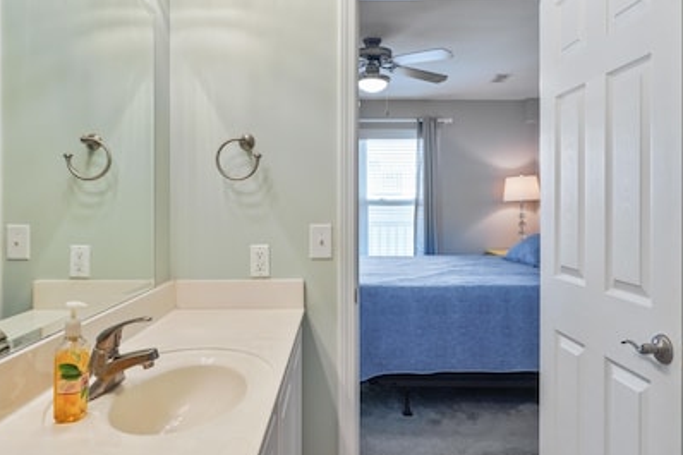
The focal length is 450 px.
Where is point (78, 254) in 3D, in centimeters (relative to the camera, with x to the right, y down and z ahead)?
(-72, 7, 123)

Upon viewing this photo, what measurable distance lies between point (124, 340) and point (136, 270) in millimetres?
251

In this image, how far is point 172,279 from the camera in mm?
1645

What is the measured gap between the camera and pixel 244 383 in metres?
1.08

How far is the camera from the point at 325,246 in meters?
1.63

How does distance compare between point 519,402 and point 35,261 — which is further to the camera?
point 519,402

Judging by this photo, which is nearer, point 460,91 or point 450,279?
point 450,279

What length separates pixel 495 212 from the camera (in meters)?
5.29

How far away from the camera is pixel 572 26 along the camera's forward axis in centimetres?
134

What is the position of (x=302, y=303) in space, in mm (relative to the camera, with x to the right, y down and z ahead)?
(-140, 267, 1628)

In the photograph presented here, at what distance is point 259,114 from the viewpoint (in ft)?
5.27

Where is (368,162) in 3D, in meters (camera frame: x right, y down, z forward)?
(0.31, -0.78, 5.26)

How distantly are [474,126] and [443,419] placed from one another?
11.9ft

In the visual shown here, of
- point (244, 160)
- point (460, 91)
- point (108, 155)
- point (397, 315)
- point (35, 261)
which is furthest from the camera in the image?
point (460, 91)

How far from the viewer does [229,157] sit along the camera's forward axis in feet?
5.35

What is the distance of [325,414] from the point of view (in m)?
1.66

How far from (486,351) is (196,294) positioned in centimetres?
175

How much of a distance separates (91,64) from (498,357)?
244 centimetres

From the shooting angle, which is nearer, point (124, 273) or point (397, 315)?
point (124, 273)

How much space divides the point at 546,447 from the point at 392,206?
3.85 meters

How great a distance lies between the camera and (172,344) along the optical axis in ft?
4.17

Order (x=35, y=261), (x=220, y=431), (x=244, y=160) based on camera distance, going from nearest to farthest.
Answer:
(x=220, y=431) < (x=35, y=261) < (x=244, y=160)

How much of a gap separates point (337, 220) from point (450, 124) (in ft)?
13.2
